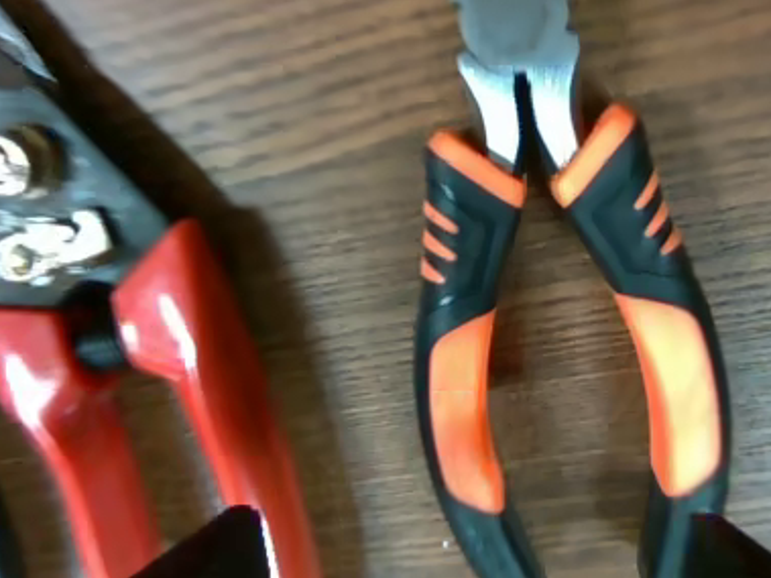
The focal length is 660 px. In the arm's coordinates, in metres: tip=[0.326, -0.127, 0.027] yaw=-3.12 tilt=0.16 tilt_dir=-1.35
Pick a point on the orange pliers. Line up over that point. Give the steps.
Orange pliers: at (464, 363)
Spot straight below the gripper: (475, 469)
Error right in the image ~ -0.003 m
Error up in the image ~ 0.020 m
Image right, in the arm's axes = (cos(yaw), sin(yaw)) = (cos(-3.12), sin(-3.12)) = (-1.000, -0.022)
Image up, in the arm's axes = (-sin(yaw), cos(yaw)) = (0.022, -1.000)
Move = error right * image right + error up * image up = -0.003 * (-1.000, -0.022) + 0.020 * (0.022, -1.000) = (0.003, -0.020) m
New position = tip + move = (0.326, -0.127) + (0.003, -0.020) = (0.329, -0.147) m
Distance to move = sqrt(0.003**2 + (-0.020)**2) = 0.02022 m
Lined up before moving (within 0.02 m)? 0.02022 >= 0.02, so no
